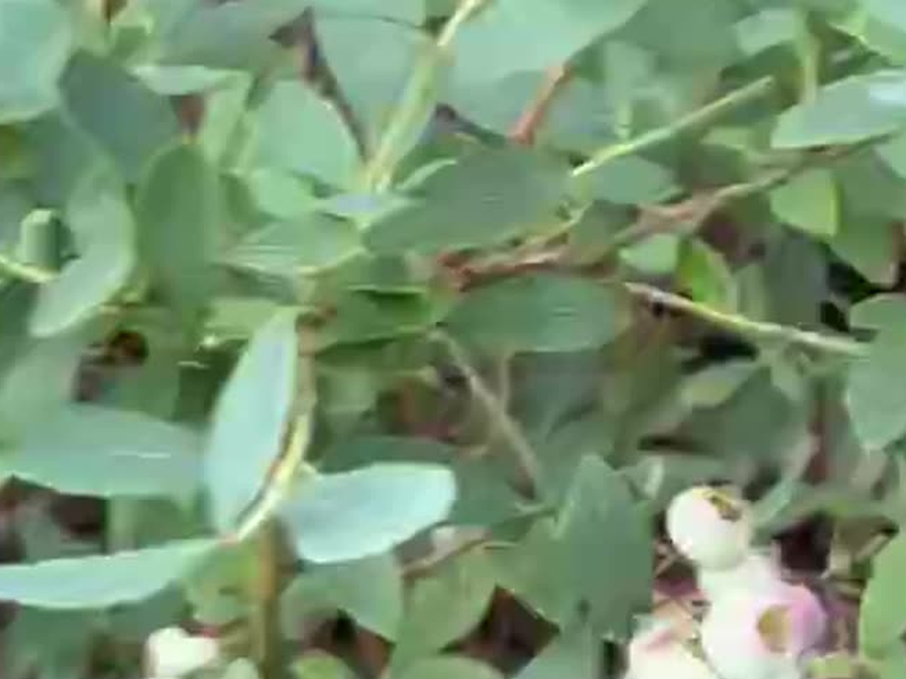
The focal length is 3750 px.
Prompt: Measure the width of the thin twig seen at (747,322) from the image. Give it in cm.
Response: 0.2 cm

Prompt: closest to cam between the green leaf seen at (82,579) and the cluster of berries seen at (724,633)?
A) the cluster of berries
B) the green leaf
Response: B

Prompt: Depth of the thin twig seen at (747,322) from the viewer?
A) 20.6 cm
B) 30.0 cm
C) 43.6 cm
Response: C

